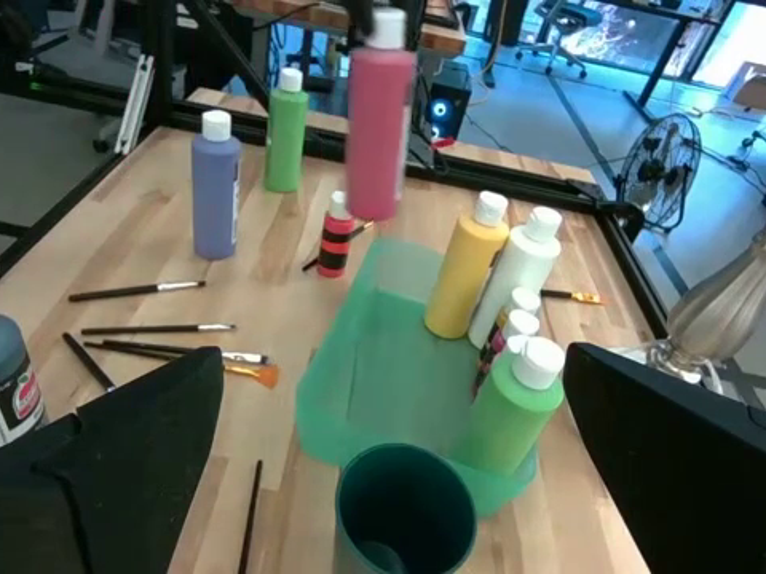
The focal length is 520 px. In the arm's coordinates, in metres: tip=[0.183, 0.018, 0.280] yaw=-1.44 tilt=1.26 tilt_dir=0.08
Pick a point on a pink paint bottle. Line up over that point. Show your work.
Pink paint bottle: at (377, 118)
Where the gripper would land: below the image
Offset right in the image ≈ 0.013 m
Offset up in the image ≈ 0.312 m
Image right, in the arm's axes = (cos(yaw), sin(yaw)) = (cos(-1.44), sin(-1.44)) = (0.130, -0.991)
Image up, in the arm's axes = (-sin(yaw), cos(yaw)) = (0.991, 0.130)
Move = offset right × image right + offset up × image up = 0.013 × (0.130, -0.991) + 0.312 × (0.991, 0.130) = (0.311, 0.028) m
New position = tip + move = (0.183, 0.018) + (0.311, 0.028) = (0.494, 0.046) m
Length of the move = √(0.311² + 0.028²) = 0.312 m
Lined up already (within 0.02 m)? 0.312 ≥ 0.02, so no
